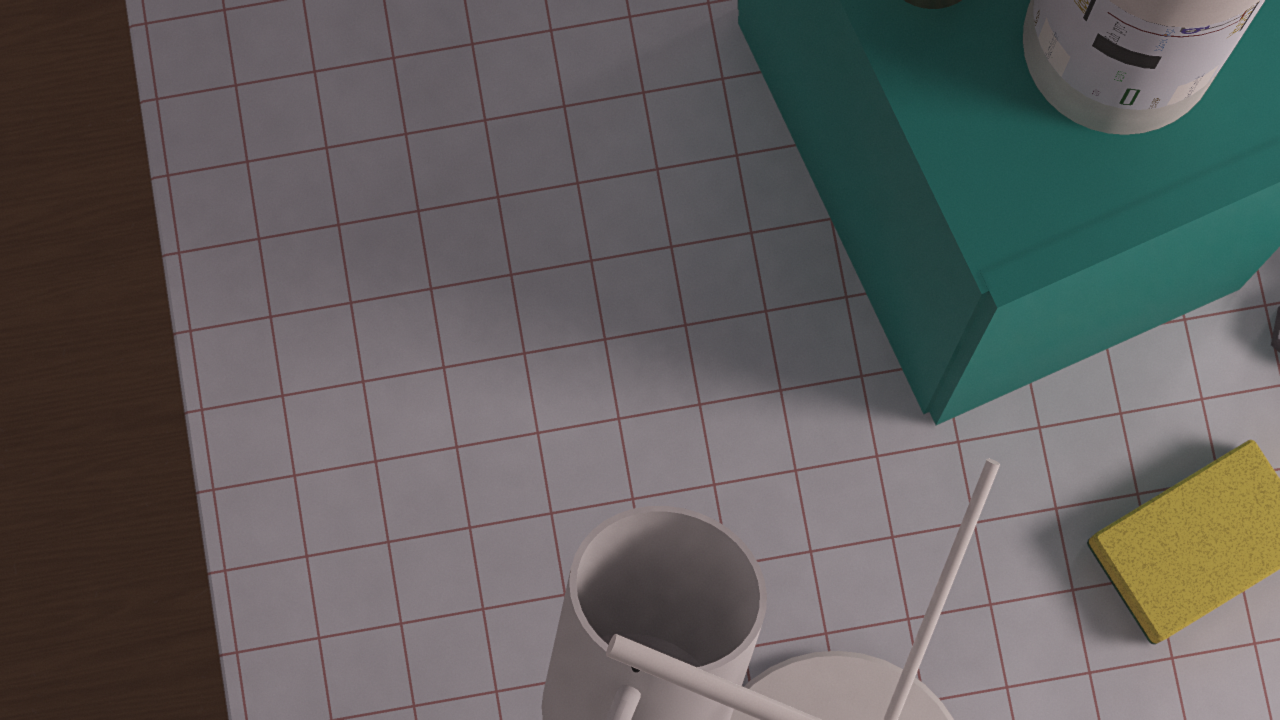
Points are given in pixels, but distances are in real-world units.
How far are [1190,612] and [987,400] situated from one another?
0.159m

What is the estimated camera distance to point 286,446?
1499mm

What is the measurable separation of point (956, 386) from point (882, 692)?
0.188 metres

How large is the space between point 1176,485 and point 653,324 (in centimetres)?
30.2

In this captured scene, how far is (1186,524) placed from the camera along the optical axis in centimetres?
145.1

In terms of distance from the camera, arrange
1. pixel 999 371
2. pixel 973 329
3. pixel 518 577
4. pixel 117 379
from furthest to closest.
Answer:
pixel 117 379 > pixel 518 577 > pixel 999 371 > pixel 973 329

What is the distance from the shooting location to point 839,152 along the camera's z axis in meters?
1.387

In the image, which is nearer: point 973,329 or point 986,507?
point 973,329

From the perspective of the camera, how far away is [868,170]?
1.325 m

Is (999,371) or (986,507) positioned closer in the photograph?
(999,371)

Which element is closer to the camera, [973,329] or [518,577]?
[973,329]

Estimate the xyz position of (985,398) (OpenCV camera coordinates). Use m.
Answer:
(0.190, 0.021, 1.472)

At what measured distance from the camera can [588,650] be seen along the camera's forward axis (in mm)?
1121

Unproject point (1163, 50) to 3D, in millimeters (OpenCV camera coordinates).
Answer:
(209, -123, 1067)

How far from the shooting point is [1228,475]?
145.6 centimetres

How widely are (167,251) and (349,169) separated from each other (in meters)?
0.113

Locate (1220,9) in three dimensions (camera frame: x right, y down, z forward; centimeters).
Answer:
(22.1, -13.3, 101.9)

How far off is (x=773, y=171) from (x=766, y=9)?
131 mm

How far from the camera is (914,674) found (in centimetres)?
112.4

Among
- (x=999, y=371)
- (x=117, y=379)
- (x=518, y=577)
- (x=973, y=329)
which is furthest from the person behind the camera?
(x=117, y=379)

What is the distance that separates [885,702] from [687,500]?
15.6cm

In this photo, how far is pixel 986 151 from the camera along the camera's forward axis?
119.0cm

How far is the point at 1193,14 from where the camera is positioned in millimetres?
1021
